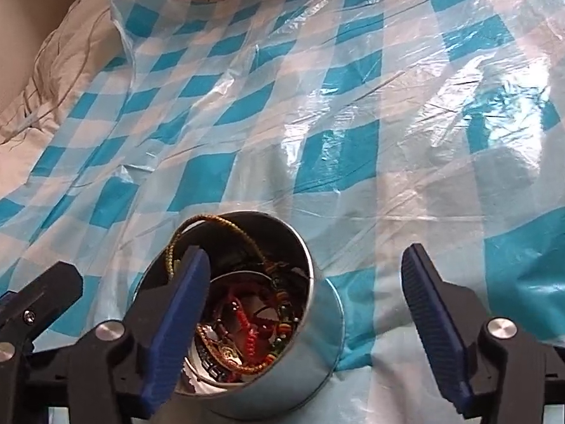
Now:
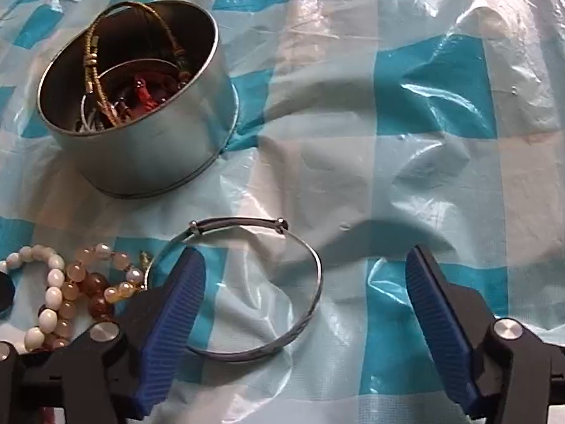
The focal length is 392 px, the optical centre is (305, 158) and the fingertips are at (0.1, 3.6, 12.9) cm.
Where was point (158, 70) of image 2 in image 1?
[251, 280]
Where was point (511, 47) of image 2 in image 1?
out of view
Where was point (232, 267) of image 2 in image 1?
out of view
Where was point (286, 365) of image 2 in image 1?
out of view
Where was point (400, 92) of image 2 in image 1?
[517, 295]
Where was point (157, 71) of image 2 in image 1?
[250, 281]
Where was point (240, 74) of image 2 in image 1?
[339, 272]
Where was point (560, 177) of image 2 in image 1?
out of view
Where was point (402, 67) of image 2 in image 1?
[515, 262]
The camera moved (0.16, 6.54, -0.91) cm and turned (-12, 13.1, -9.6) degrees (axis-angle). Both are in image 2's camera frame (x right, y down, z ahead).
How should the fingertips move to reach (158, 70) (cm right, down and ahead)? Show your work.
Match in image 1: (251, 280)
Lens distortion: too large to triangulate
Depth by eye ≈ 20.5 cm
Right of the camera ≈ -8.3 cm
Down from the camera ≈ -4.9 cm
Offset = (right, down, depth) − fingertips = (-8.3, -4.9, 20.5) − (0.1, 3.6, 12.9) = (-8.4, -8.5, 7.6) cm
Between the fingers? no
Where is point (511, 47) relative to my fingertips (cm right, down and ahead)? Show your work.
Match in image 1: out of view, so can't triangulate
Depth by eye ≈ 16.9 cm
Right of the camera ≈ 10.2 cm
Down from the camera ≈ -5.5 cm
Offset = (right, down, depth) − fingertips = (10.2, -5.5, 16.9) − (0.1, 3.6, 12.9) = (10.1, -9.1, 4.0) cm
Between the fingers? no
